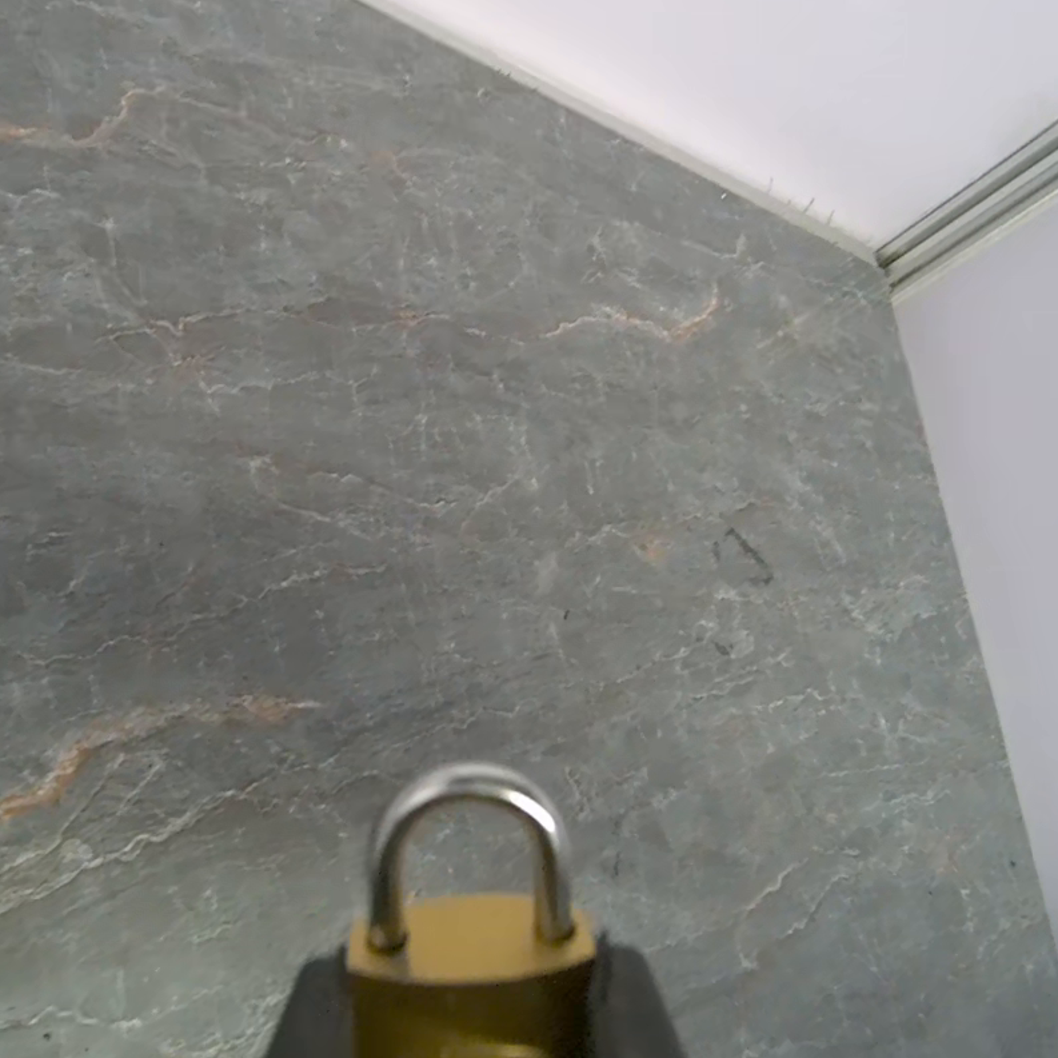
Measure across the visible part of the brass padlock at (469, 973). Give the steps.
True size ≈ 2.3 cm
Opposite edges: (350, 973), (589, 973)
Apparent size = 589 − 350 = 239 px
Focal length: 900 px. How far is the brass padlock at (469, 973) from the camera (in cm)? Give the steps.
Distance from the camera = focal length × true size / apparent size = 900 × 2.3 / 239 = 8.7 cm
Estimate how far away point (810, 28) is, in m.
0.624
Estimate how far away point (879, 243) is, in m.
0.810
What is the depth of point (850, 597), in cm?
58.4
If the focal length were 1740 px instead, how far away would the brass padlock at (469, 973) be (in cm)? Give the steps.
Distance from the camera = focal length × true size / apparent size = 1740 × 2.3 / 239 = 16.7 cm
